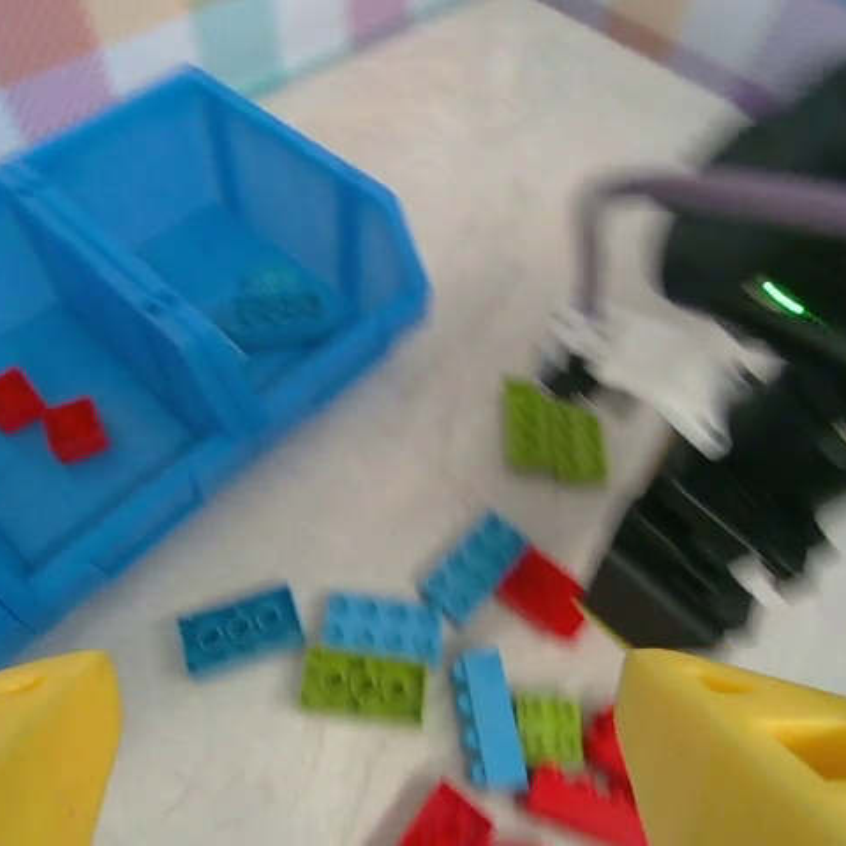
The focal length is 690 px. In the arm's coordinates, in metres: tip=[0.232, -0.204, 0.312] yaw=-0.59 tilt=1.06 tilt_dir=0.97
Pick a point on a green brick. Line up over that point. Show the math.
Green brick: at (360, 686)
Spot straight below the gripper: (357, 841)
Offset right in the picture ≈ 0.001 m
Offset up in the picture ≈ 0.068 m
Picture right, in the arm's axes = (cos(yaw), sin(yaw)) = (cos(-0.59), sin(-0.59)) = (0.831, -0.556)
Picture up, in the arm's axes = (-sin(yaw), cos(yaw)) = (0.556, 0.831)
Move = offset right * picture right + offset up * picture up = 0.001 * (0.831, -0.556) + 0.068 * (0.556, 0.831) = (0.039, 0.056) m
Goal = tip + move = (0.232, -0.204) + (0.039, 0.056) = (0.271, -0.148) m
Length of the move = sqrt(0.039^2 + 0.056^2) = 0.068 m
Already lined up (within 0.02 m)? 0.068 >= 0.02, so no
